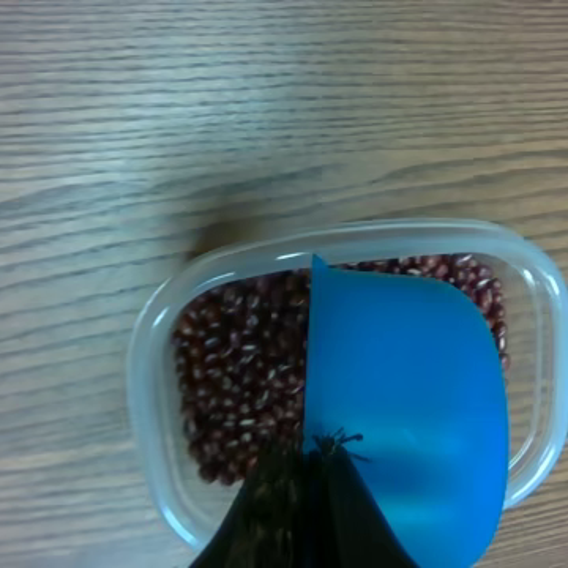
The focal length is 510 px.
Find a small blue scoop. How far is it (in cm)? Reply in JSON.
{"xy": [404, 368], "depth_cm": 11.3}
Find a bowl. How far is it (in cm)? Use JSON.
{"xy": [193, 504], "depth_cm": 17.7}
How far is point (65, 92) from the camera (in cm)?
20.5
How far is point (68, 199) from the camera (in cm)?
21.3
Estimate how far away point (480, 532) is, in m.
0.104
